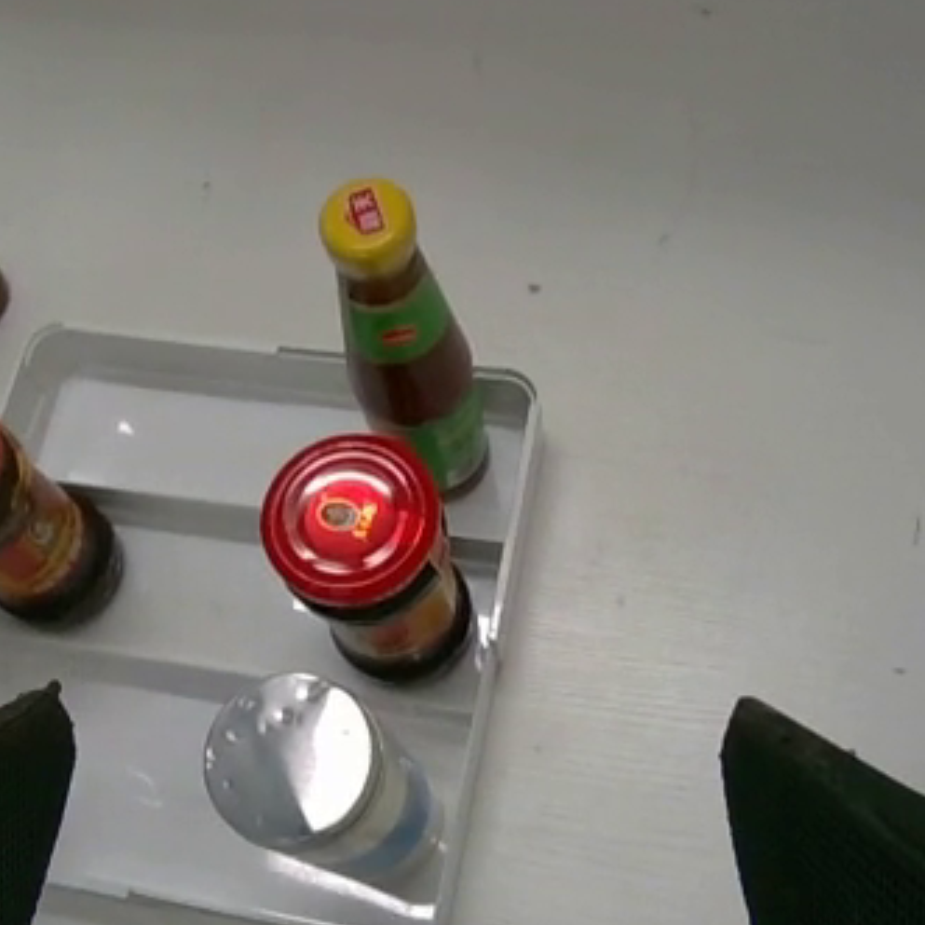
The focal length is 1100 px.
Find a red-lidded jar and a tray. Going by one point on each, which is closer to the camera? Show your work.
Red-lidded jar: at (356, 512), depth ~ 39.6 cm
Tray: at (174, 434), depth ~ 57.3 cm
Compare the depths: 39.6 < 57.3
Answer: red-lidded jar
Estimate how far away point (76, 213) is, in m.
0.642
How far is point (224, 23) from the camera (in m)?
0.675
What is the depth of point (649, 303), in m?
0.567
